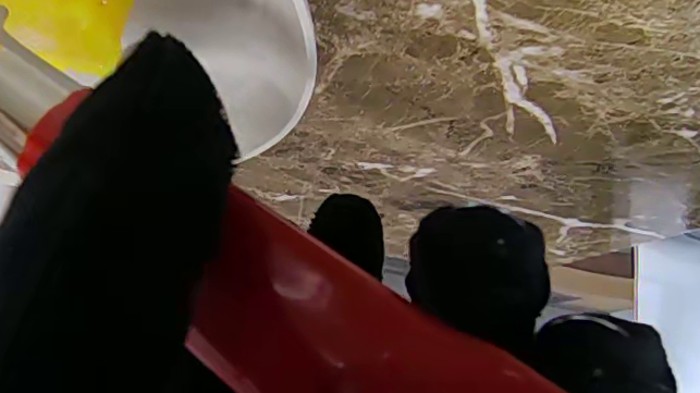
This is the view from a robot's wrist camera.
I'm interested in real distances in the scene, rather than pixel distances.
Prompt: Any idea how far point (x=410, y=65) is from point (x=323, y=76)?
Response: About 3.8 cm apart.

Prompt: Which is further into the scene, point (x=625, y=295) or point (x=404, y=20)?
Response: The farther one is point (x=625, y=295).

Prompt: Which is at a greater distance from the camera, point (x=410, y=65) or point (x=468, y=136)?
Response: Looks like point (x=468, y=136).

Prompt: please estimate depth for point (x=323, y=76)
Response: Depth: 27.2 cm.

